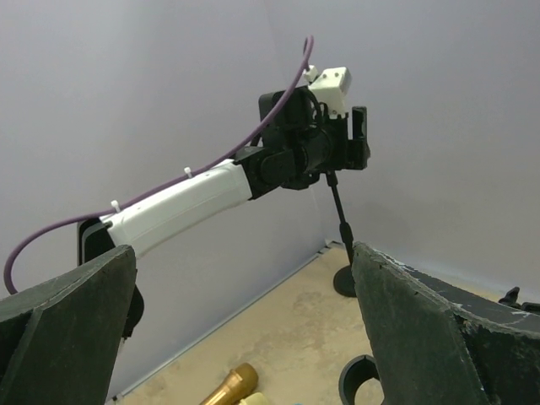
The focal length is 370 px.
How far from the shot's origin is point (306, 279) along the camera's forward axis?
0.90 meters

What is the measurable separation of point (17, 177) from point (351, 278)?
69.0 centimetres

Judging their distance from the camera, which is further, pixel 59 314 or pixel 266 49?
pixel 266 49

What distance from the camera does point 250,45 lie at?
0.84m

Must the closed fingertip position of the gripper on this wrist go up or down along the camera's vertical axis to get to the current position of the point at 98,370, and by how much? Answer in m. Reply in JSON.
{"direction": "down", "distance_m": 0.024}

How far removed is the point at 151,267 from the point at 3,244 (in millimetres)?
276

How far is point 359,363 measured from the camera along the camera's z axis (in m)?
0.32

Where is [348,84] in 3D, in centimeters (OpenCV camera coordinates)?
(12.0, -18.2, 57.9)

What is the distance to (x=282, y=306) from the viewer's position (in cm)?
82.3

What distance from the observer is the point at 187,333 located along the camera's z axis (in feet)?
2.76

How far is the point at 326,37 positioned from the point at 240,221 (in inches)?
17.67

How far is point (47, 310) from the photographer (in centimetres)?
7.9

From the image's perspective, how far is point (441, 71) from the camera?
624mm

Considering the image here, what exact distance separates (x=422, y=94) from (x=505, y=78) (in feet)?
0.44

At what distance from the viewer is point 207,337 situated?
792 mm

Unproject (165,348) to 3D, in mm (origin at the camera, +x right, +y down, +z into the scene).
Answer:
(-237, 331, 811)

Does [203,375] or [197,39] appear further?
[197,39]

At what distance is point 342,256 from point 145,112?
22.85 inches

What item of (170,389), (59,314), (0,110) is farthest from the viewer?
(170,389)

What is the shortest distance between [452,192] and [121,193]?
636mm

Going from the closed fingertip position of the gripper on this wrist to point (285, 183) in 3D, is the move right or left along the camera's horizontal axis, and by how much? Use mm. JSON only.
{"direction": "right", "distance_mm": 34}

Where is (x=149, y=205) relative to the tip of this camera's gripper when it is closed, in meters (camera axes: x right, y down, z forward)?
(-0.124, -0.025, 0.260)

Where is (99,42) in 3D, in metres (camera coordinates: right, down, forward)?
(-0.314, -0.295, 0.655)

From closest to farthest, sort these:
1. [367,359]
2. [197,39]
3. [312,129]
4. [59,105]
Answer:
[367,359] < [312,129] < [59,105] < [197,39]

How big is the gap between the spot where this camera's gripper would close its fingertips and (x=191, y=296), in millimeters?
734

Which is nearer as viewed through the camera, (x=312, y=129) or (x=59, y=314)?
(x=59, y=314)

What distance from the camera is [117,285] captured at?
12.6cm
